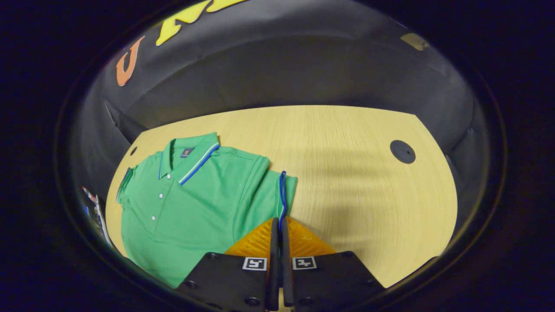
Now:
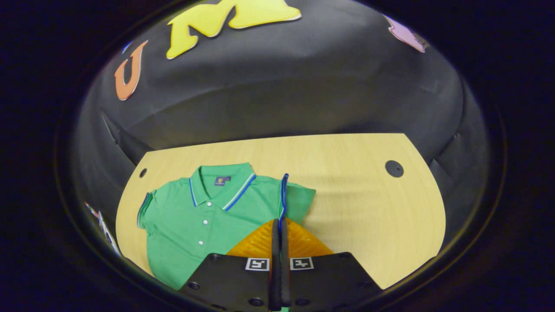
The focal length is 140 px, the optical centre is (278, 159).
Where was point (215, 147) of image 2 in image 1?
[196, 121]
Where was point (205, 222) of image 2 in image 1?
[161, 196]
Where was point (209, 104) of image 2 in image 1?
[189, 77]
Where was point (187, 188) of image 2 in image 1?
[159, 161]
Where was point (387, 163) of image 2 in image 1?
[394, 143]
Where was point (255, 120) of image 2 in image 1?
[233, 89]
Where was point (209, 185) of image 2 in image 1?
[176, 158]
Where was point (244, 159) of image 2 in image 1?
[215, 130]
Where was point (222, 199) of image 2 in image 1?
[180, 171]
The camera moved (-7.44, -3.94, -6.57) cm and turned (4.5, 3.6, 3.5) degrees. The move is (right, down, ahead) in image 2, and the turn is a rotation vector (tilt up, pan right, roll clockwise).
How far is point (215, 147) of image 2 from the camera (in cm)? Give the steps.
Match in image 1: (196, 121)
Lens distortion: too large to triangulate
Estimated depth: about 40.3 cm
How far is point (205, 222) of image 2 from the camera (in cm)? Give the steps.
Match in image 1: (161, 196)
Lens distortion: too large to triangulate
Estimated depth: about 22.8 cm
